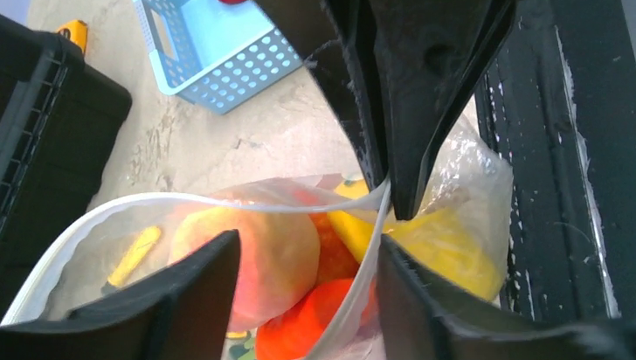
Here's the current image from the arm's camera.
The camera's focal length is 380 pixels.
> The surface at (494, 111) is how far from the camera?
around 33.8 cm
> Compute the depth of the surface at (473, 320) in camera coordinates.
around 7.0 cm
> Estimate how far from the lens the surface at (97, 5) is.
around 59.5 cm
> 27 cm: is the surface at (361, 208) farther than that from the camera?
no
